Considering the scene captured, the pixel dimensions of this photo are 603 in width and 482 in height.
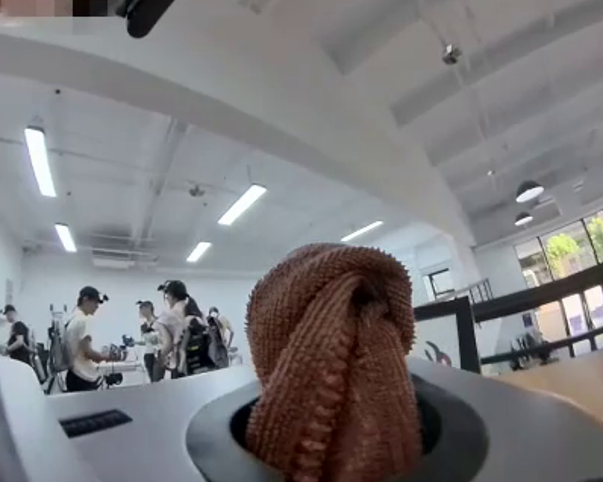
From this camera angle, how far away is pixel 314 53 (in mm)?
2026

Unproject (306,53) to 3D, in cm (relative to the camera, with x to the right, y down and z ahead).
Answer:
(-0.8, -186.2, 191.7)

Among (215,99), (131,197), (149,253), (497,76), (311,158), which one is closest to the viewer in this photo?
(215,99)

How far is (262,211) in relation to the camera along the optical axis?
5471mm

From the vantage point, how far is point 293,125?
1.44 meters

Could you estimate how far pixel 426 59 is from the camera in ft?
7.37

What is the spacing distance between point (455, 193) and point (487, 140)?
1.94m

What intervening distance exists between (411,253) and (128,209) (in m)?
7.39

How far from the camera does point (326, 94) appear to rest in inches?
75.17

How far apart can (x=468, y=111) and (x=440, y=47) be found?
60.29 inches

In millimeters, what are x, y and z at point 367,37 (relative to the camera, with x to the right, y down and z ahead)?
(654, -2302, 1987)

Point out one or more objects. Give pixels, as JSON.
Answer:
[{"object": "bunched brown cloth", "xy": [335, 378]}]

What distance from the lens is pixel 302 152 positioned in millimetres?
1553

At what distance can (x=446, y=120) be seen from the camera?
3.25 m

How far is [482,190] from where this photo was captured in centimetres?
510.7

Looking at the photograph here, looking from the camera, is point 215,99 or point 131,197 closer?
point 215,99

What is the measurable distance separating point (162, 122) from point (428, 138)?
14.390ft

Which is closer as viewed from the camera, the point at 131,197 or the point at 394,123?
the point at 394,123
